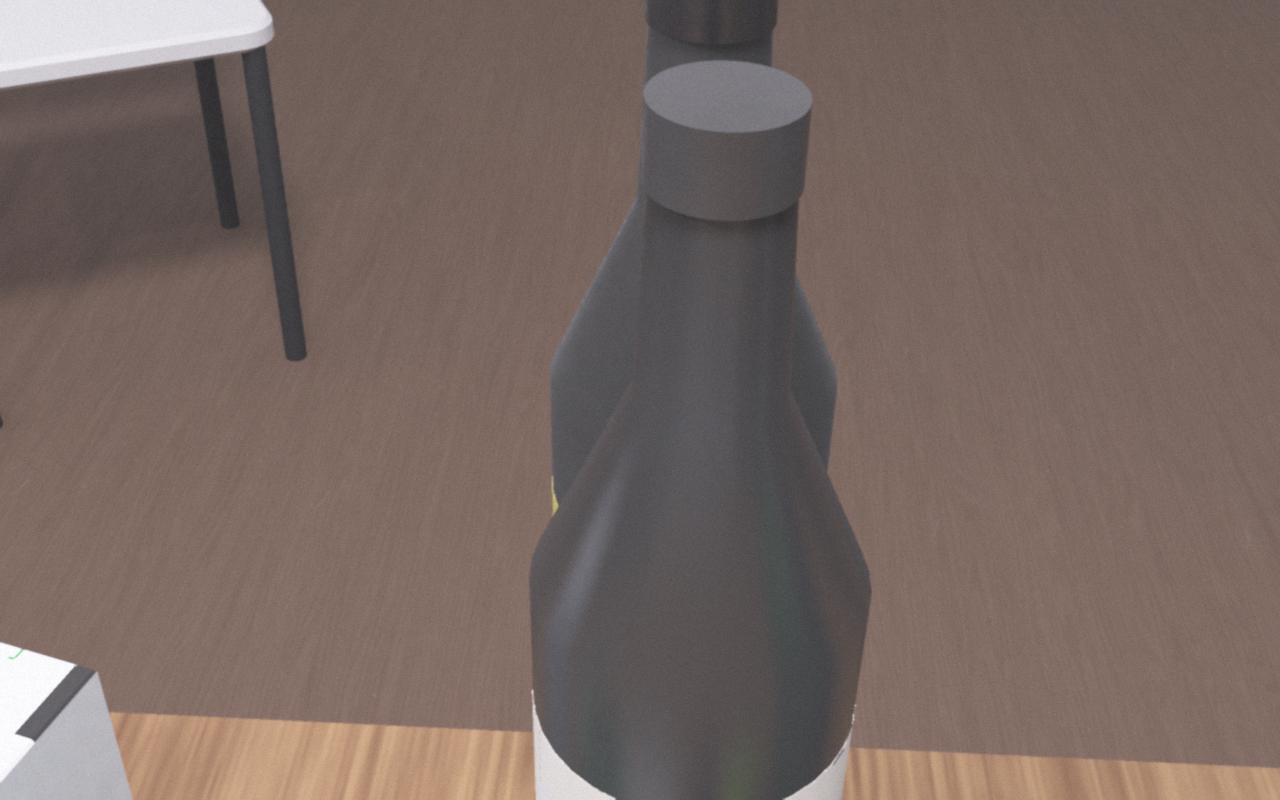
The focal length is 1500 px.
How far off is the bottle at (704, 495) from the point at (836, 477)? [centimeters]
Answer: Just about 151.3 cm.
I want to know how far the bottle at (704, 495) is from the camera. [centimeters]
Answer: Somewhere near 29.3 cm.
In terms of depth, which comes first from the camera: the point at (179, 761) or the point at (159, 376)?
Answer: The point at (179, 761), by the look of it.
